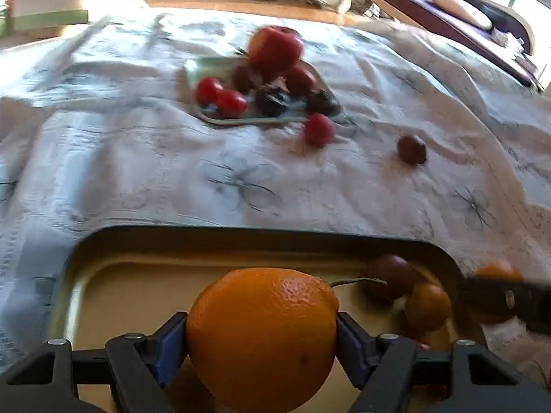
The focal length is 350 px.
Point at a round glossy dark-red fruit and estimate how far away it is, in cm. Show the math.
Position in the image: (231, 102)
Edge pixels: (216, 103), (247, 105)
Span in pixels = √((247 - 216)² + (105 - 103)²) = 31 px
Physical span ≈ 3.3 cm
Depth = focal length · physical span / span in pixels = 350 · 3.3 / 31 = 37.3 cm
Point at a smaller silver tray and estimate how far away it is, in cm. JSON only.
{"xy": [220, 68], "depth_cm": 42.9}
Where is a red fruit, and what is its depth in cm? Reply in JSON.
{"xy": [275, 47], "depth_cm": 38.7}
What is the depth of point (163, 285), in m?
0.241
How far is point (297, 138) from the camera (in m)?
0.373
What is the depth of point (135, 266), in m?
0.243
